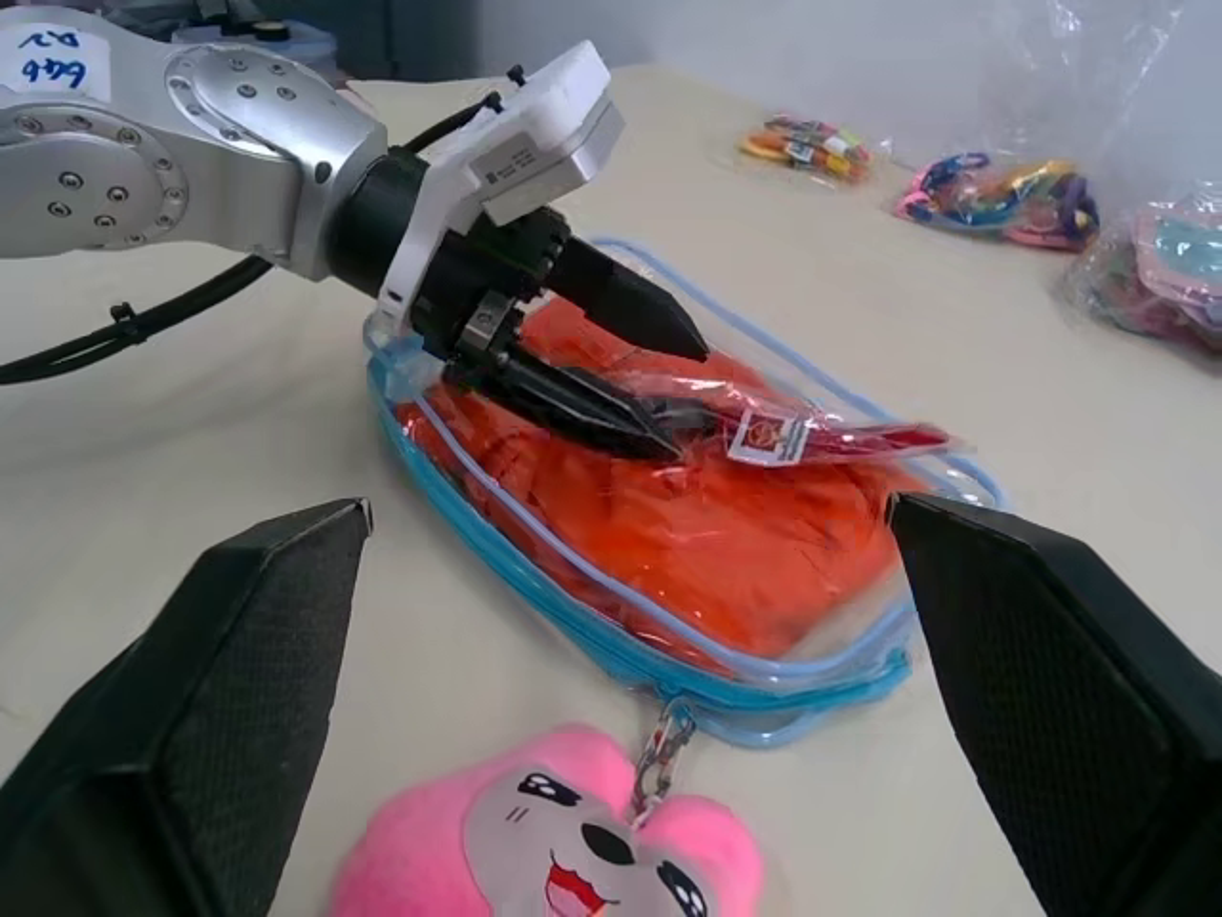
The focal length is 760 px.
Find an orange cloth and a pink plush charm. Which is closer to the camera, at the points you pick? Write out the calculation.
Orange cloth: pixel (753, 553), depth ≈ 28.1 cm
Pink plush charm: pixel (524, 835), depth ≈ 17.2 cm
Compare the depths: 17.2 < 28.1
Closer to the camera: pink plush charm
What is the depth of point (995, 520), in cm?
8.3
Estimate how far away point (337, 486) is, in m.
0.313
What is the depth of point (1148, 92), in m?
0.575
